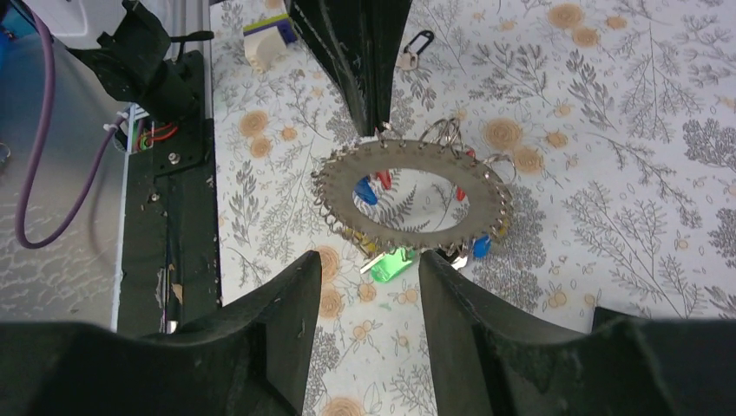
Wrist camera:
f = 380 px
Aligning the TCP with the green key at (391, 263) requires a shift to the right.
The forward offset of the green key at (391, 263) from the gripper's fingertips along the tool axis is 11.3 cm.
